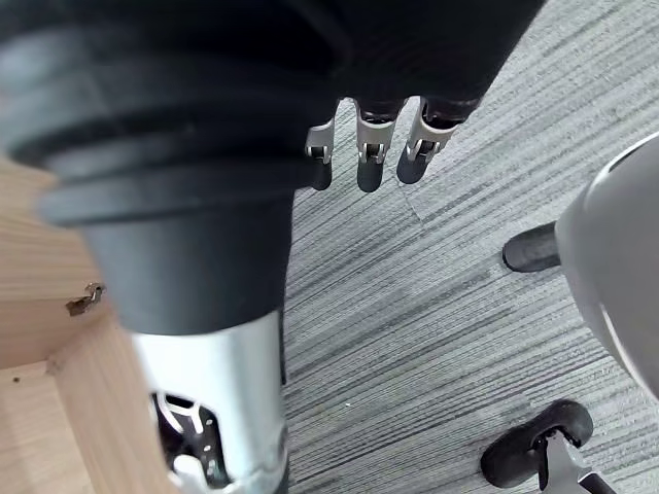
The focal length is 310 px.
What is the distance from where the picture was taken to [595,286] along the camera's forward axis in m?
0.182

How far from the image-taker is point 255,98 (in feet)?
0.128

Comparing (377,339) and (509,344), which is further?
(377,339)

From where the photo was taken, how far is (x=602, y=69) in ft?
1.575

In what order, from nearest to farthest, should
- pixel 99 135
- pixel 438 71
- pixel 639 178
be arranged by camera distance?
pixel 99 135 → pixel 438 71 → pixel 639 178

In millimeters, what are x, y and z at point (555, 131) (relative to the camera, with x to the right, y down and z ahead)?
(386, -211, 502)

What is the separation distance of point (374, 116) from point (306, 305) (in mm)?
553

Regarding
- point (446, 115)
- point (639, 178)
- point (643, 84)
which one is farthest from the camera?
point (643, 84)

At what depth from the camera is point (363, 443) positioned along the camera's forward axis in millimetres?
595

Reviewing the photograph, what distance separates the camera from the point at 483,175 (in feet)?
1.775

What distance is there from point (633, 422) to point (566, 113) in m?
0.492

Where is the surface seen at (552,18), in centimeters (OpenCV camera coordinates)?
(39.1, -40.6, 50.5)

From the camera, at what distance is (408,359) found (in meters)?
0.573

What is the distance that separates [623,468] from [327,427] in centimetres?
48.0

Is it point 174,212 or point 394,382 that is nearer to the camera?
point 174,212

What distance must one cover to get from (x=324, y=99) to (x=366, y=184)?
0.556 feet

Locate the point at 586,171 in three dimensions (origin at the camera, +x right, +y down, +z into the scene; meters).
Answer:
(0.424, -0.140, 0.486)

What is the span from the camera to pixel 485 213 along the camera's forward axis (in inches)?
21.18

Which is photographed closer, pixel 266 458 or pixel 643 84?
pixel 266 458

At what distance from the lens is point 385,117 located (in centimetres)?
12.5

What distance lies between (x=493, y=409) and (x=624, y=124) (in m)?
0.501

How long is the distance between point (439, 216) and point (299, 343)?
1.238 ft

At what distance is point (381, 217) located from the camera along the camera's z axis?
603 mm
